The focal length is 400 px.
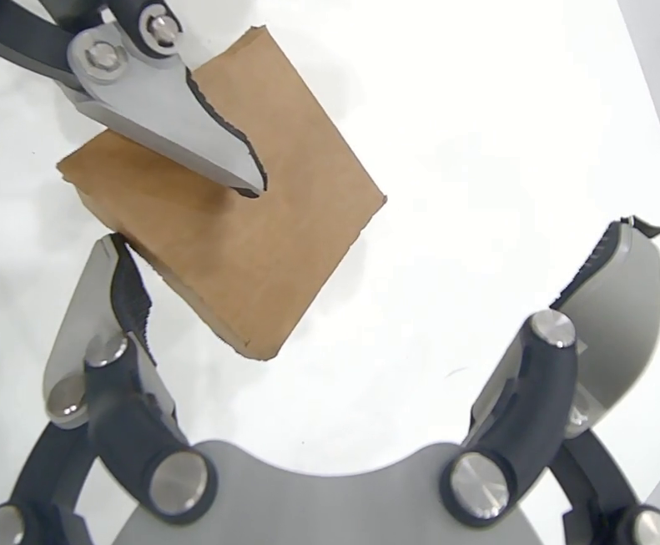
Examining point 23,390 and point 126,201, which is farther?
point 23,390

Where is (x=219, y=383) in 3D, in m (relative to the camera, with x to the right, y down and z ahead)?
(-0.066, 0.064, 0.245)

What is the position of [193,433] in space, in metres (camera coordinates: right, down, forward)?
(-0.081, 0.092, 0.247)

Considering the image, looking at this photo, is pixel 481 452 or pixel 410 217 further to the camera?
pixel 410 217

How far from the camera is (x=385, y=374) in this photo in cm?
28.7

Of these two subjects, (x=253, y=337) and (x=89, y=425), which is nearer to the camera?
(x=89, y=425)

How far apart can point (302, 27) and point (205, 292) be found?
16.7 centimetres

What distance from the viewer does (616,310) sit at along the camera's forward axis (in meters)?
0.07

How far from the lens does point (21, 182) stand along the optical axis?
18.4cm

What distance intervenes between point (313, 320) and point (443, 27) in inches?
8.17

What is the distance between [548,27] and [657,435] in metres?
0.46

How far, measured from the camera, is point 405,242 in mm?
267

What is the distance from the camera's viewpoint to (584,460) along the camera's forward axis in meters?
0.08

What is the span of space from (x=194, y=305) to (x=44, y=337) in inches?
4.98

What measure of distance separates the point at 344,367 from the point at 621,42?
1.153 feet

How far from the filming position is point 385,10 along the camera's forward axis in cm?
22.1

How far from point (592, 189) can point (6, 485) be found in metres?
0.44

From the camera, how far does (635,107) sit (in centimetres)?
32.2

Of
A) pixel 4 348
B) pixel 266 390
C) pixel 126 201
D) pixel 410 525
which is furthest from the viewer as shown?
pixel 266 390

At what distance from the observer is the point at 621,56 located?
0.989 feet

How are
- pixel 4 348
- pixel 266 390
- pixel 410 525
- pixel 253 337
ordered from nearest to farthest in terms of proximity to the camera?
pixel 410 525, pixel 253 337, pixel 4 348, pixel 266 390

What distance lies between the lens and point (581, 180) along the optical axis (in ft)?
1.03

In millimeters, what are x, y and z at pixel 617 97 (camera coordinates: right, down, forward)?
(247, -148, 310)
